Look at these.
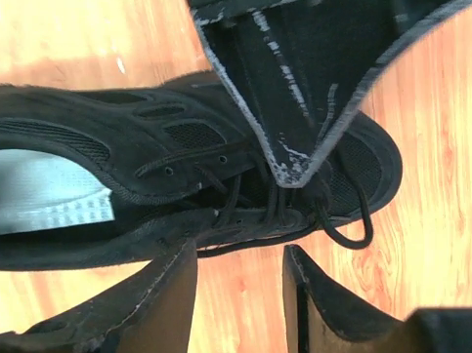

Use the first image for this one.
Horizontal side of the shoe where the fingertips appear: right
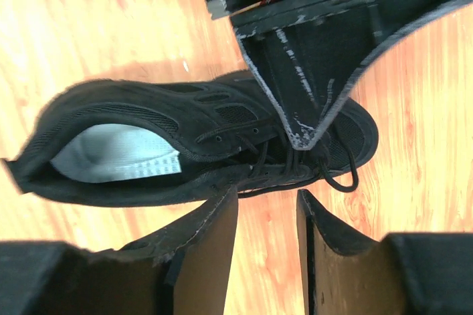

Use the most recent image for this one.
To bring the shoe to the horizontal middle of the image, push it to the right.
